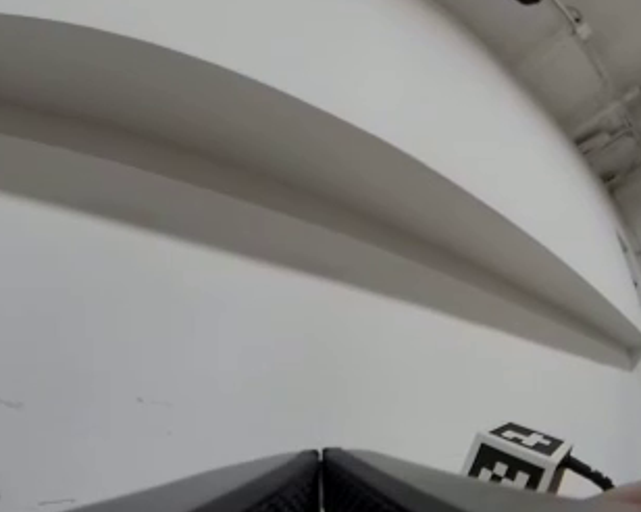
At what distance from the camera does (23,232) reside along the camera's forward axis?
12.04 inches

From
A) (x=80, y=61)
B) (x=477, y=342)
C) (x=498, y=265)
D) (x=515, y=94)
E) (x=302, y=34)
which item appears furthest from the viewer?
(x=515, y=94)

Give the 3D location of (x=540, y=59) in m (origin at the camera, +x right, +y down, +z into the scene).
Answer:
(1.338, -1.254, 1.597)

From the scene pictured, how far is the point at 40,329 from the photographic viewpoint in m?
0.274

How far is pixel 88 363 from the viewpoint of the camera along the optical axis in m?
0.287

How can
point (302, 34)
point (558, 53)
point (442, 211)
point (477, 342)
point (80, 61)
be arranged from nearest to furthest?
point (80, 61)
point (302, 34)
point (442, 211)
point (477, 342)
point (558, 53)

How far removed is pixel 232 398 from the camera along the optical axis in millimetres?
352

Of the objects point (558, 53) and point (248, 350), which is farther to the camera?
point (558, 53)

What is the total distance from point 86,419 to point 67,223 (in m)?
0.245

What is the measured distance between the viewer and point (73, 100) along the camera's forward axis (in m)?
0.370

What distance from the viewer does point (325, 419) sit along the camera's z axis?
400 millimetres

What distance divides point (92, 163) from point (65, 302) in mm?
210

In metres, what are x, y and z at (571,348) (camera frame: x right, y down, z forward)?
(0.923, 0.309, 0.940)

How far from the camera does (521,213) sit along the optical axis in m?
0.642

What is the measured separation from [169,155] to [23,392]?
0.381 metres

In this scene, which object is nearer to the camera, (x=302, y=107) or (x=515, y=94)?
(x=302, y=107)

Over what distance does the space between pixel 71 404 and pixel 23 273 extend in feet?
0.552

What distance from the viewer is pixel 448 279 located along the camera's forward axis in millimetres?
676

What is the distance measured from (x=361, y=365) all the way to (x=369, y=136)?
13.56 inches

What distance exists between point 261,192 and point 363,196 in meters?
0.180

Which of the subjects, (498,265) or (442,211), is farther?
(498,265)

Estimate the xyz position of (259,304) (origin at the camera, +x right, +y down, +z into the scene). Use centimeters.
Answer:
(-8.6, 6.8, 42.8)

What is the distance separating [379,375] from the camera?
1.563 feet
